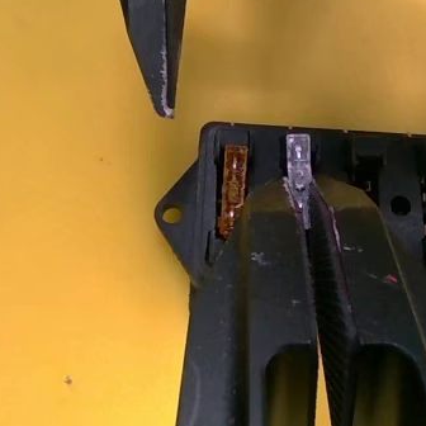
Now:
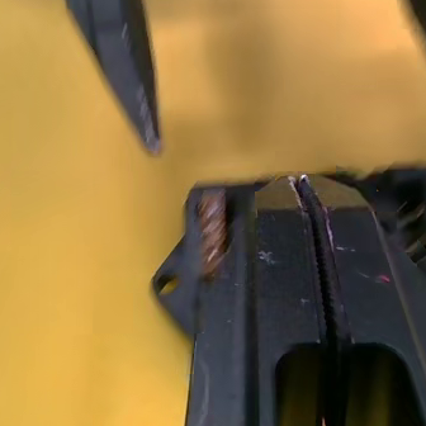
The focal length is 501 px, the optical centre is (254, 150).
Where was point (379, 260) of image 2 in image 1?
on the gripper
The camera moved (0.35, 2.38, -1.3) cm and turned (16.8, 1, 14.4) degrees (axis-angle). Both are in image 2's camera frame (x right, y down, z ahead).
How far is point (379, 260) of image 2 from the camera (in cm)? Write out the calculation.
Match in image 1: it moves with the camera, so can't triangulate
Depth ≈ 6.6 cm
